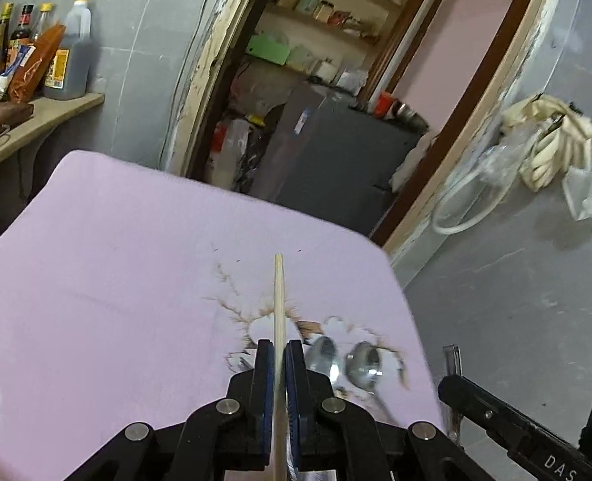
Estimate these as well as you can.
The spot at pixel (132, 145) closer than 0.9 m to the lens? yes
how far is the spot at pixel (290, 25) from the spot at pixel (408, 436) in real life 2.083 m
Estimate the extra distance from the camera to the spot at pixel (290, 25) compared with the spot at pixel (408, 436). 1.476 m
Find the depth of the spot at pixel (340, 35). 1.596 m
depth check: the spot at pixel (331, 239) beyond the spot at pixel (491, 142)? no
